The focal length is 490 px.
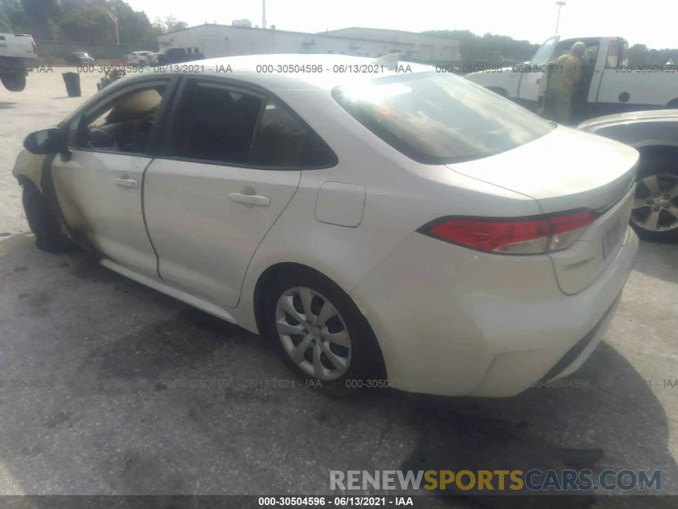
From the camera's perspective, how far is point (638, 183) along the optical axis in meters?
4.40

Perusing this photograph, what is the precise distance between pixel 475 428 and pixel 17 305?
10.6 ft

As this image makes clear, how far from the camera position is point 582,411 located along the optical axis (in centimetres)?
246

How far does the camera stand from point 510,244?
6.01 ft

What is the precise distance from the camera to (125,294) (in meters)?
3.69

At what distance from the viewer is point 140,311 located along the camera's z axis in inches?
136

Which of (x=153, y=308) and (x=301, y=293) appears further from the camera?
(x=153, y=308)

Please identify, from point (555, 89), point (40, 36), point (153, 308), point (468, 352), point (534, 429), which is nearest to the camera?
point (468, 352)

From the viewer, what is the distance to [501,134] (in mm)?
2414

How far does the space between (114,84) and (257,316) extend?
1.91 m

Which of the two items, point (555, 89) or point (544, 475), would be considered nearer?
point (544, 475)

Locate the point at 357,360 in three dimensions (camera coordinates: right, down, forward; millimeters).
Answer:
(88, 491, 2297)

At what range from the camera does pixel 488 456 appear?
2154 millimetres

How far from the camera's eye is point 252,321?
2.71 meters

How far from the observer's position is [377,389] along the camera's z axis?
2574 millimetres

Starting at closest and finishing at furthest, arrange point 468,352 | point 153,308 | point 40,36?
point 468,352
point 153,308
point 40,36

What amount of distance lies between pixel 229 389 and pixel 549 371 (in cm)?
161

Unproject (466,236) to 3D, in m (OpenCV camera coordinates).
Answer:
(0.48, -0.07, 1.86)

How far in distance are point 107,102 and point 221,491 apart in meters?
2.65

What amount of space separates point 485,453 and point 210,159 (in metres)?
1.99

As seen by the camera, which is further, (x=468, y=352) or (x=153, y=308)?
(x=153, y=308)

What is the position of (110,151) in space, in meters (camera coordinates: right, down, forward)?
(-1.51, -0.68, 3.26)

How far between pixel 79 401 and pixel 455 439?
191 cm
